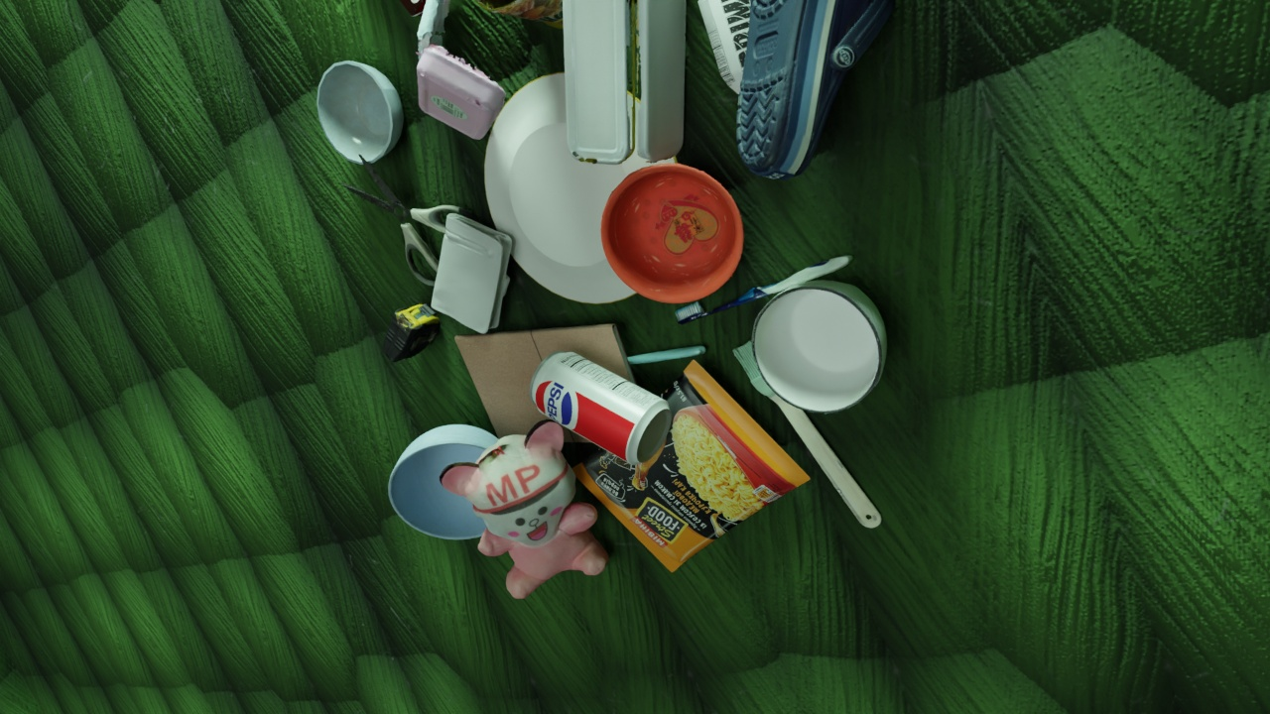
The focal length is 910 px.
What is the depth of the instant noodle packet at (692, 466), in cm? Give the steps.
Edges: (624, 528), (751, 416)
Actual size parallel to the image plane ≈ 17.4 cm
Size in pixels = √((751 - 624)² + (528 - 416)²) = 169 px
Distance from the camera = focal length · actual size / size in pixels = 910 · 17.4 / 169 = 93.7 cm
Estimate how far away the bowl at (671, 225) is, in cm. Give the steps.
Edges: (600, 231), (743, 231)
Actual size parallel to the image plane ≈ 13.1 cm
Size in pixels = 743 - 600 = 143 px
Distance from the camera = focal length · actual size / size in pixels = 910 · 13.1 / 143 = 83.4 cm
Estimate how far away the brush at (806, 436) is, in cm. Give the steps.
Edges: (739, 347), (877, 527)
Actual size parallel to the image plane ≈ 21.6 cm
Size in pixels = √((877 - 739)² + (527 - 347)²) = 227 px
Distance from the camera = focal length · actual size / size in pixels = 910 · 21.6 / 227 = 86.6 cm
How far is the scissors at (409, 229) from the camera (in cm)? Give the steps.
Edges: (359, 156), (461, 210)
Actual size parallel to the image plane ≈ 12.7 cm
Size in pixels = √((461 - 359)² + (210 - 156)²) = 115 px
Distance from the camera = focal length · actual size / size in pixels = 910 · 12.7 / 115 = 100.5 cm
